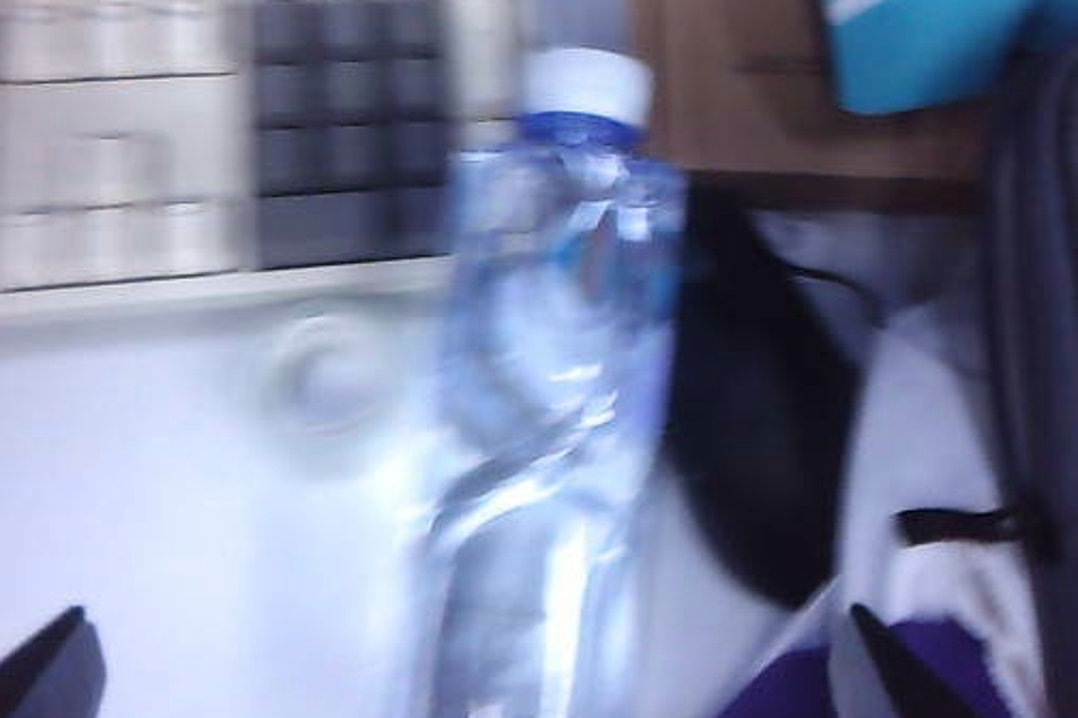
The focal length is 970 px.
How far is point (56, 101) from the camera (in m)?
0.27
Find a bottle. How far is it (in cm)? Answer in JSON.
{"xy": [569, 219], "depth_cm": 22.9}
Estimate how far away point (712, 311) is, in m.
0.27
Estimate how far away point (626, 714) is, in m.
0.26
